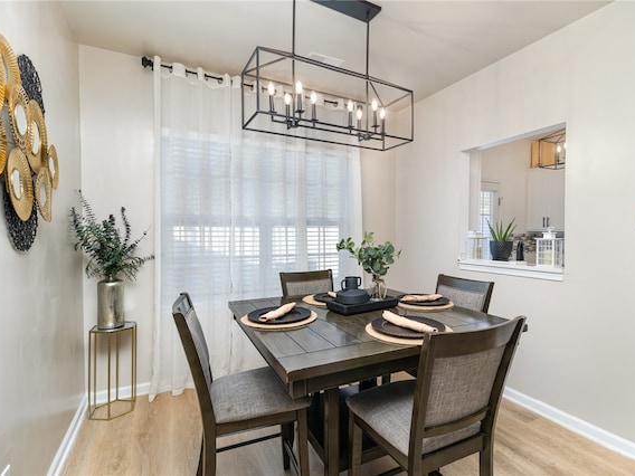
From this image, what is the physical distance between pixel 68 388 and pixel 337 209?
2.44 metres

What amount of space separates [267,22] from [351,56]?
0.71 m

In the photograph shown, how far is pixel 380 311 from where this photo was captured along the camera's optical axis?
2.01 meters

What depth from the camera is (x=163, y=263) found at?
2734 millimetres

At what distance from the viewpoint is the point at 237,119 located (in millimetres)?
2944

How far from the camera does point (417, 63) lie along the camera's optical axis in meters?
2.77

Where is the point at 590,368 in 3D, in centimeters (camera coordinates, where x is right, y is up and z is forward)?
(176, -84, 214)

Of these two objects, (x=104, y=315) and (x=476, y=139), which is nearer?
(x=104, y=315)

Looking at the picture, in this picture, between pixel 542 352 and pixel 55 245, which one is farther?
pixel 542 352

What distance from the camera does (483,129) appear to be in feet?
9.27

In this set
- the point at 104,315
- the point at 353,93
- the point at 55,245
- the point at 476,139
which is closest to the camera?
the point at 55,245

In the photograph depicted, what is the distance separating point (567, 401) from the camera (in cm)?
227

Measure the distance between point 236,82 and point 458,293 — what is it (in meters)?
2.46

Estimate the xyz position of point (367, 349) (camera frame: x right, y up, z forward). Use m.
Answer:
(0.20, -0.45, 1.37)

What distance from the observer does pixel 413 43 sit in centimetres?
248

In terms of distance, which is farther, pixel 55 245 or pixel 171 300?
pixel 171 300

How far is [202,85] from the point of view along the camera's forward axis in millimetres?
2837

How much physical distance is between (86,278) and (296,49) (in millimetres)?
2324

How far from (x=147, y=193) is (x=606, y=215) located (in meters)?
3.21

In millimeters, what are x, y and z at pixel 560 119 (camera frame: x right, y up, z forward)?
(1670, 816, 2295)

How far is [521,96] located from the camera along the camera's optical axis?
254cm

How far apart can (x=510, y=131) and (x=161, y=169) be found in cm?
274

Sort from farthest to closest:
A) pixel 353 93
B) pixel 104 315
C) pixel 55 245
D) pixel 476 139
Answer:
pixel 353 93 > pixel 476 139 > pixel 104 315 > pixel 55 245
